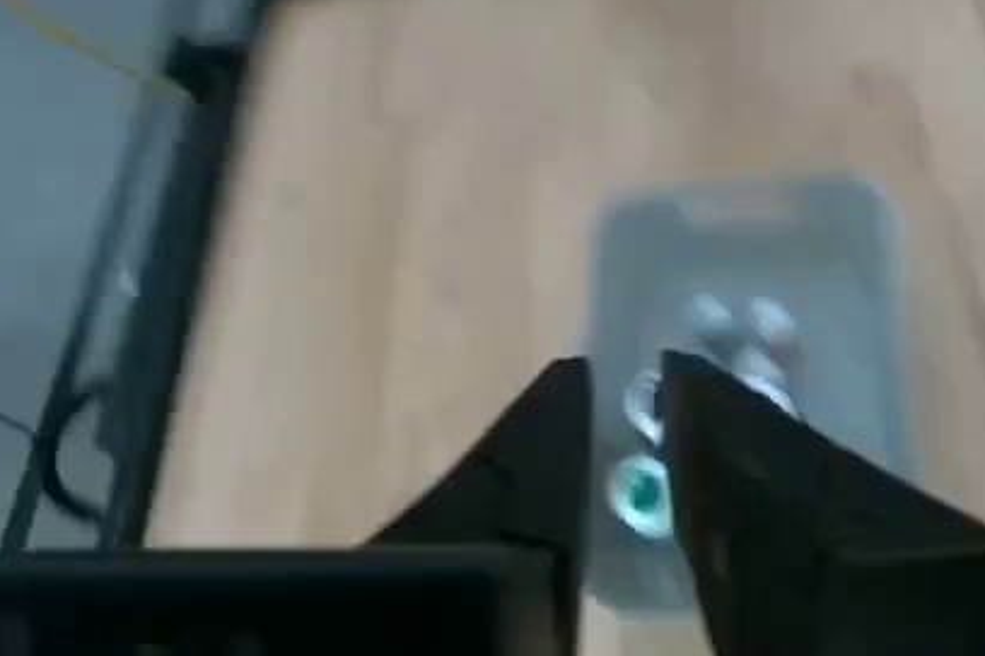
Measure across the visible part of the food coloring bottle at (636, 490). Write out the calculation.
Actual span ≈ 2.8 cm
Edges: (633, 457), (642, 534)
Span in pixels = √((642 − 633)² + (534 − 457)²) = 78 px
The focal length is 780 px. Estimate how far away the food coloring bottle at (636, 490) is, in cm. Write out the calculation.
Depth = focal length × actual span / span in pixels = 780 × 2.8 / 78 = 28.0 cm
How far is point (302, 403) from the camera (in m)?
0.485
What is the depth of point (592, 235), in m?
0.468
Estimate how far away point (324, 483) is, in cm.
45.5
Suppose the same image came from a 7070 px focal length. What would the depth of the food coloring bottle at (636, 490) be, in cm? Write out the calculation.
Depth = focal length × actual span / span in pixels = 7070 × 2.8 / 78 = 253.8 cm
